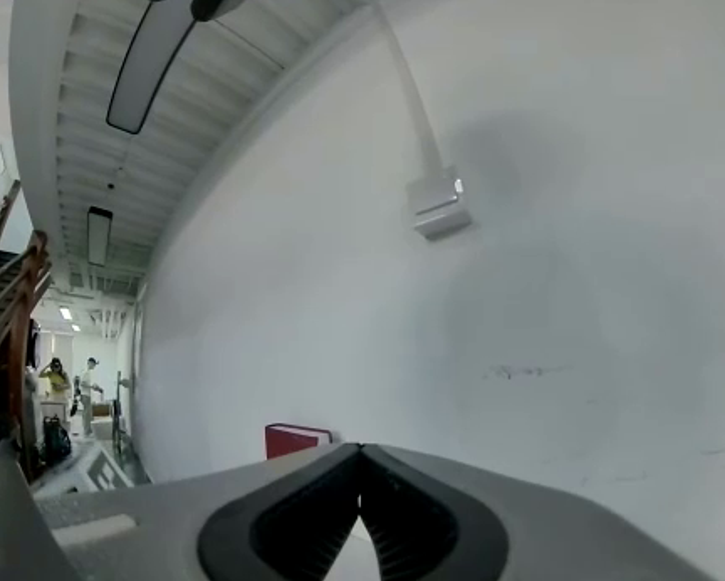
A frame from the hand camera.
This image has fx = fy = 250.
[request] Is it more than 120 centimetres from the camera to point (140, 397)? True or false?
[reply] True.
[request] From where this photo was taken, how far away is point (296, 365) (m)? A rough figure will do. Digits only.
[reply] 0.53
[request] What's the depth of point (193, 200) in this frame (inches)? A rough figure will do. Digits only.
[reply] 55
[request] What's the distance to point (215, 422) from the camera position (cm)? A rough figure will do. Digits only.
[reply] 73
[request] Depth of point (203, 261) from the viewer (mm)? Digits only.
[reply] 1015
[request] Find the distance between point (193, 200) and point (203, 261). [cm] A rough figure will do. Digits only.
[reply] 68
